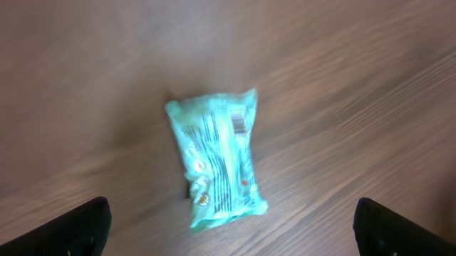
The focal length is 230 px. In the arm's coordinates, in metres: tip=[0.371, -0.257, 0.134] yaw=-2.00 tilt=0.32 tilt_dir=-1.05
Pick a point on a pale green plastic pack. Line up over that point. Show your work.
Pale green plastic pack: pixel (212, 118)
Spot straight below the gripper: (203, 141)
Gap right in the picture ~ 0.008 m
Gap up in the picture ~ 0.020 m
Picture right, in the arm's axes = (cos(yaw), sin(yaw)) = (cos(-2.00), sin(-2.00)) = (-0.416, -0.909)
Picture up, in the arm's axes = (-sin(yaw), cos(yaw)) = (0.909, -0.416)
Move = gap right * picture right + gap up * picture up = 0.008 * (-0.416, -0.909) + 0.020 * (0.909, -0.416) = (0.015, -0.016) m
Goal = tip + move = (0.371, -0.257) + (0.015, -0.016) = (0.386, -0.273) m
Distance to move = sqrt(0.015**2 + (-0.016)**2) = 0.022 m
Lined up before moving (within 0.02 m)? 0.022 >= 0.02, so no
